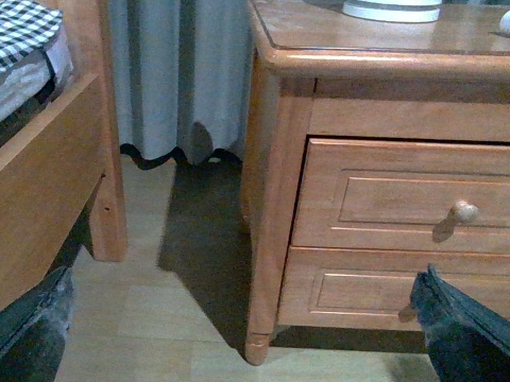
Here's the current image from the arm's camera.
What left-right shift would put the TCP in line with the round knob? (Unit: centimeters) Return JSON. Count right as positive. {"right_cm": 27.5}
